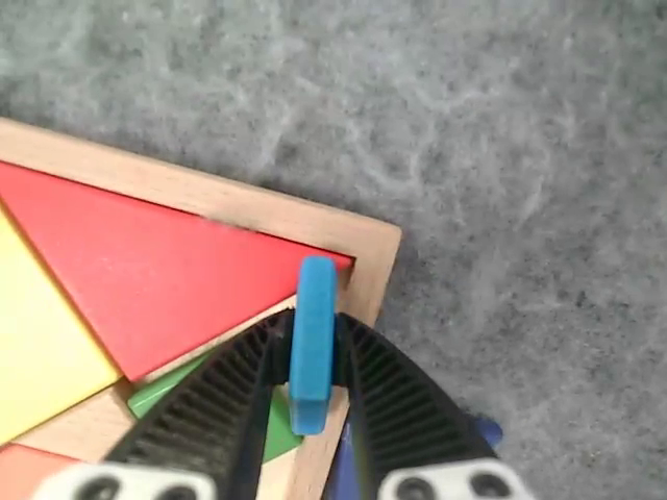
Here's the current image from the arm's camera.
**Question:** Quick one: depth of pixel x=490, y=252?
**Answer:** 13.5 centimetres

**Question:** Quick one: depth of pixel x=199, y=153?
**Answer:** 13.0 centimetres

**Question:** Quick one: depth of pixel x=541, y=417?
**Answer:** 14.6 centimetres

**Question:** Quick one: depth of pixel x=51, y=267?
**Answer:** 12.4 centimetres

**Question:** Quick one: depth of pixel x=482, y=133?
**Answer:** 12.8 centimetres

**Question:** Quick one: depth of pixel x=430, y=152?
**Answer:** 12.9 centimetres

